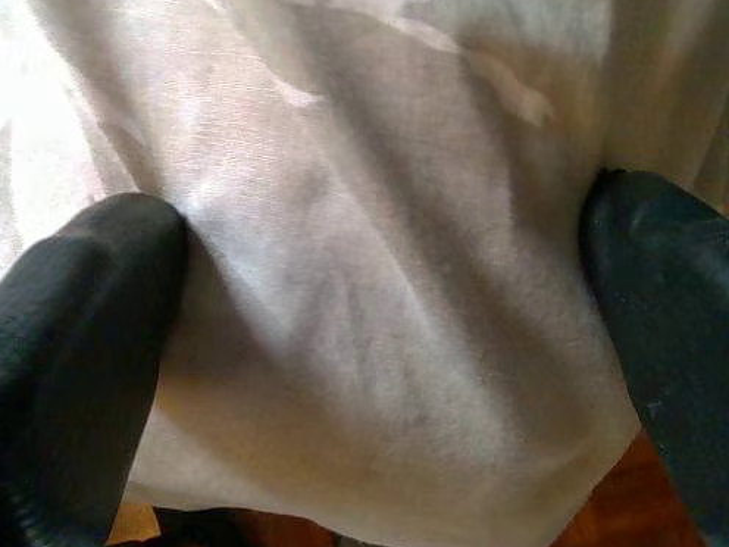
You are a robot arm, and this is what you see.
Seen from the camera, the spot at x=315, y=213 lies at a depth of 84 millimeters.
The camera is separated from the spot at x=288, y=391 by 95 millimeters.
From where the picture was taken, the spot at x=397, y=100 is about 76 millimeters away.
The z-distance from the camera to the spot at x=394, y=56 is 75 millimeters.
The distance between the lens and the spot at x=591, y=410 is 95 millimeters.
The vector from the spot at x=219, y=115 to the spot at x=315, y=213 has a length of 20 millimeters.
